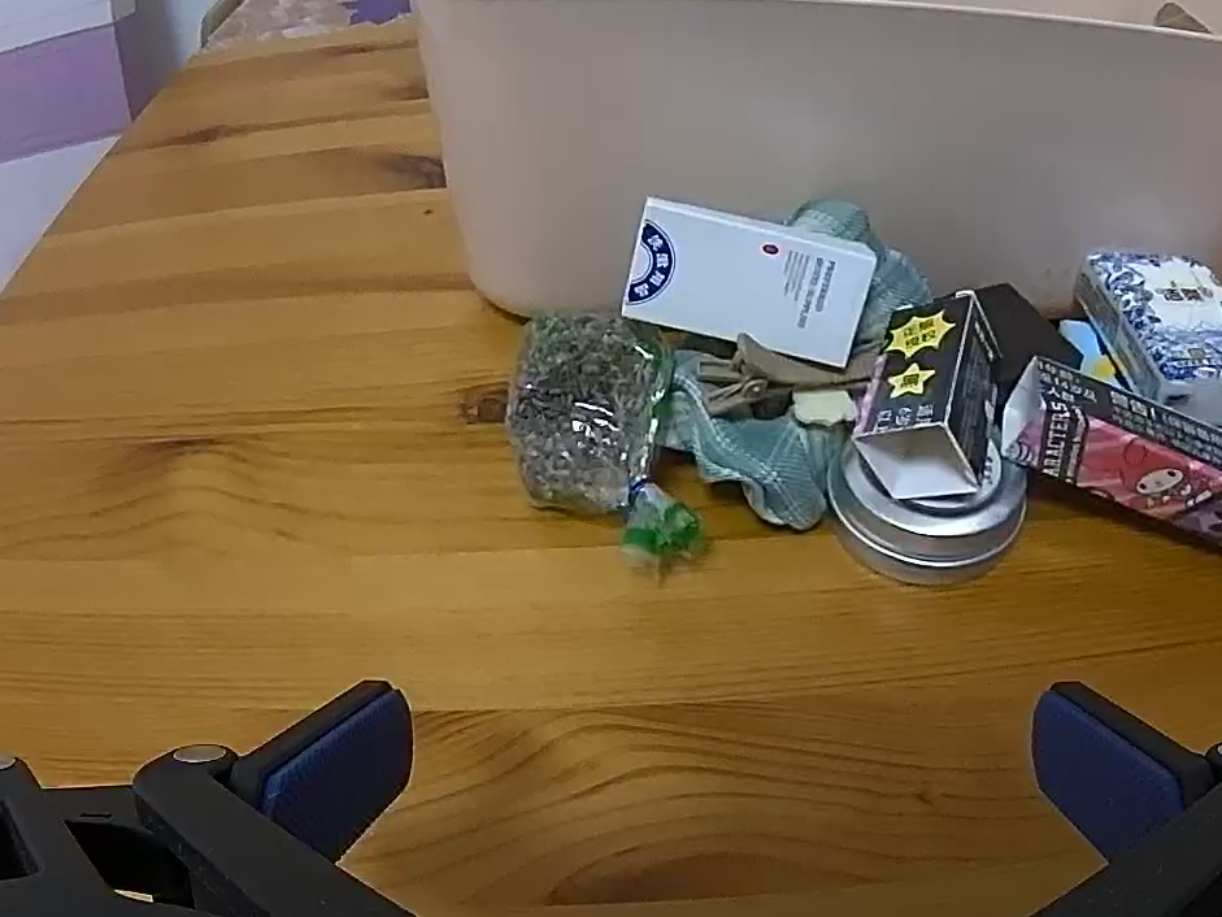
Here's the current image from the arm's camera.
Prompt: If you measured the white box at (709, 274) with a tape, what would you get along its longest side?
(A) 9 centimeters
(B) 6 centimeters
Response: (B) 6 centimeters

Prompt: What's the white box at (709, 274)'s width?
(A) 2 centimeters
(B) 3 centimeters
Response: (B) 3 centimeters

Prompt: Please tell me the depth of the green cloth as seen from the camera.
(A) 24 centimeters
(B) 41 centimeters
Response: (A) 24 centimeters

